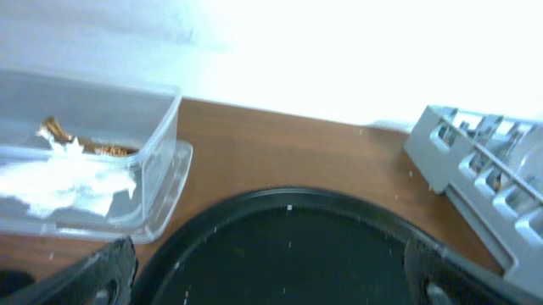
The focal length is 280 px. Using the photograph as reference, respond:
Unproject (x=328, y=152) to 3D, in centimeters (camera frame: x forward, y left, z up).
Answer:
(51.1, -10.5, 0.1)

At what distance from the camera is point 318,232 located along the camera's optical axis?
1.108 ft

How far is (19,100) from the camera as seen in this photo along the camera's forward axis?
1.255ft

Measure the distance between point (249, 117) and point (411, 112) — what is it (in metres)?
0.370

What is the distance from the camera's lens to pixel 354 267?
30.3 centimetres

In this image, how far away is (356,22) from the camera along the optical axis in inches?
20.69

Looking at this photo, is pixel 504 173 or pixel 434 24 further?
pixel 434 24

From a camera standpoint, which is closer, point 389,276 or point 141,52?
point 389,276

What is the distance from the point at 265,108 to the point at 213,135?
0.557ft

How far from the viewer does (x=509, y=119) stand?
55.2cm

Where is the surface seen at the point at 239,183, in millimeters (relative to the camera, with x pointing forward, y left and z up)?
(394, 46, -43)

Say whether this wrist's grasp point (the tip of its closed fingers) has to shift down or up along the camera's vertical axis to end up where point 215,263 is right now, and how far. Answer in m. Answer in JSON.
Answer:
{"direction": "down", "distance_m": 0.078}

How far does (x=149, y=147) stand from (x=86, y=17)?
1.435 ft

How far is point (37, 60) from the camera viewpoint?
55.7 centimetres

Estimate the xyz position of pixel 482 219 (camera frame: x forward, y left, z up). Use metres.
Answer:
(0.369, -0.285, -0.089)

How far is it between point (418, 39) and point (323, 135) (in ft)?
0.872

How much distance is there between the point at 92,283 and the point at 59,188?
0.281 metres

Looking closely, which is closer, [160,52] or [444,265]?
[444,265]

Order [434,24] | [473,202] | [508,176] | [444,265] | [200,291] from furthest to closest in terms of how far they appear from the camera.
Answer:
[434,24] > [473,202] > [508,176] > [200,291] > [444,265]

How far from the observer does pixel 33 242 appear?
26.4 centimetres

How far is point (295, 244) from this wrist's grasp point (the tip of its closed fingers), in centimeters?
23.4

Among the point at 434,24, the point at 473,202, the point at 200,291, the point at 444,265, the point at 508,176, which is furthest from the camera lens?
the point at 434,24

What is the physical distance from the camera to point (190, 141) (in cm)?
46.4

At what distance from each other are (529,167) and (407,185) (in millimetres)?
295

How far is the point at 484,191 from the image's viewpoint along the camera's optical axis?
0.375m

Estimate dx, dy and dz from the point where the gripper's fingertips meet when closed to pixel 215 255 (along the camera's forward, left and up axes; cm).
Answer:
(19.0, 5.7, -7.2)

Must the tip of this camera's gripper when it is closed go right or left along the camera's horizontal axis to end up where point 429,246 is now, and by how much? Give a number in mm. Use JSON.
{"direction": "right", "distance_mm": 48}
